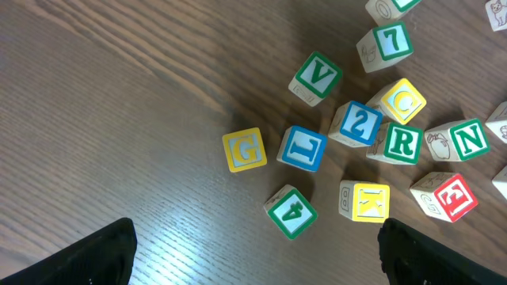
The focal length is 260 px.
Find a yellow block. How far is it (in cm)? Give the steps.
Pixel: (245, 153)
Edges: (240, 131), (249, 168)
Span in the image = √((249 − 240)² + (168 − 131)²) = 38 px
Physical span ≈ 3.0 cm
Distance = focal length × physical span / span in the image = 260 × 3.0 / 38 = 20.5 cm
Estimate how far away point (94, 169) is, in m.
0.223
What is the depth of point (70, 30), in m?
0.229
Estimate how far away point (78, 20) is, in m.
0.230
